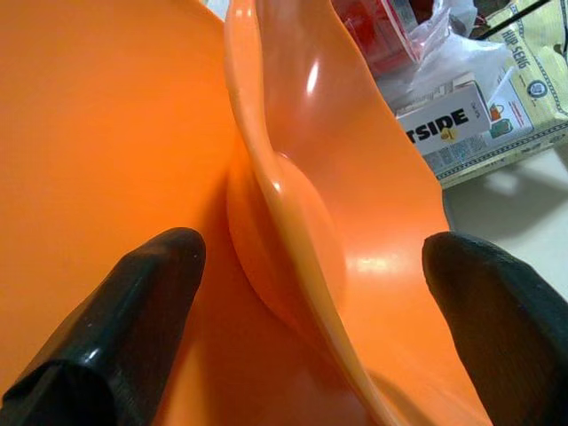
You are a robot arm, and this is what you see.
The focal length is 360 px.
Prompt: point <366, 177> or point <178, 295> nearer to camera
Tell me briefly.
Response: Point <178, 295>, by the look of it.

Prompt: point <472, 170> or point <375, 152> nearer to camera
Tell me briefly.
Response: Point <375, 152>, by the look of it.

Prompt: point <361, 41> or point <317, 51> nearer to camera
Tell me briefly.
Response: Point <317, 51>, by the look of it.

Prompt: I'd like the distance from the camera to point <485, 83>. Tell me briefly.
Response: Roughly 309 mm from the viewpoint.

Prompt: How long would a straight line from point <472, 170> to point <361, 41> be? Tell me briefly.
Response: Approximately 208 mm.

